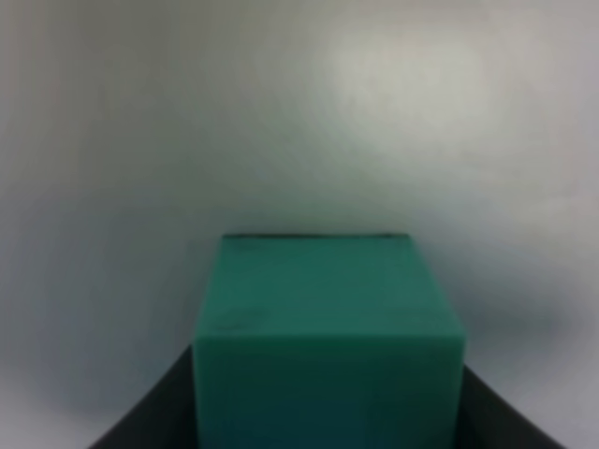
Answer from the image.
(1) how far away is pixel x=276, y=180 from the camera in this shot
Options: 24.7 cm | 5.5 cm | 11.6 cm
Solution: 11.6 cm
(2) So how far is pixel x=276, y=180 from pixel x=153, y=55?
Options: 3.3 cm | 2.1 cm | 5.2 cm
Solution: 3.3 cm
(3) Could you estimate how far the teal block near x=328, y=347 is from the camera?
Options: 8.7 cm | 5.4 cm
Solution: 8.7 cm
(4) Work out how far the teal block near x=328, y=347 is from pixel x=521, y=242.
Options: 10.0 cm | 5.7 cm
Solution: 5.7 cm
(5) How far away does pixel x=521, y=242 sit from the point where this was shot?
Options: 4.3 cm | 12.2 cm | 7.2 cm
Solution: 12.2 cm
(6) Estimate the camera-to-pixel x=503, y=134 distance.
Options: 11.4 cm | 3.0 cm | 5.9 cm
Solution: 11.4 cm
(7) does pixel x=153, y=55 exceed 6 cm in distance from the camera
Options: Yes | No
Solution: Yes
